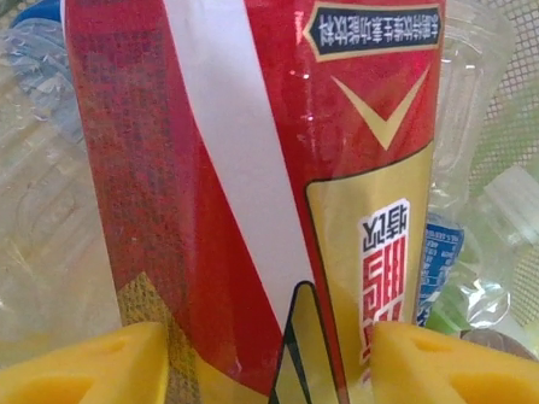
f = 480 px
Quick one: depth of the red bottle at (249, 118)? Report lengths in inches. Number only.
3.0

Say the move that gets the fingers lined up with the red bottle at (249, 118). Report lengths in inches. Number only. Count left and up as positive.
[+0.1, +1.8]

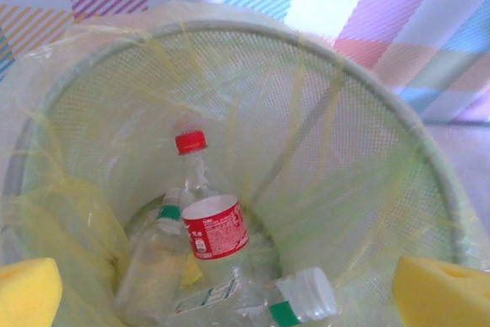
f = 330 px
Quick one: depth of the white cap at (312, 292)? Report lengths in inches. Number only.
10.7

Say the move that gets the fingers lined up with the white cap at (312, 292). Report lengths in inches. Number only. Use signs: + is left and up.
[-2.9, -6.0]

